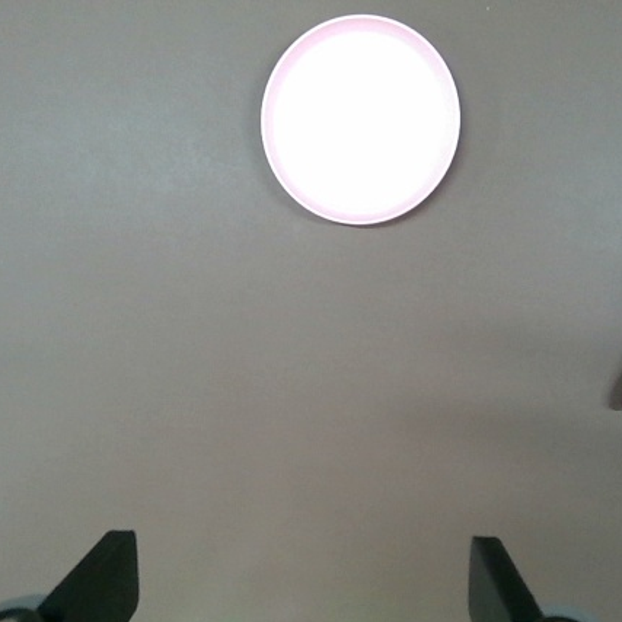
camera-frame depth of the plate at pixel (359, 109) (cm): 57.1
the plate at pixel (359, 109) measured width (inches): 7.8
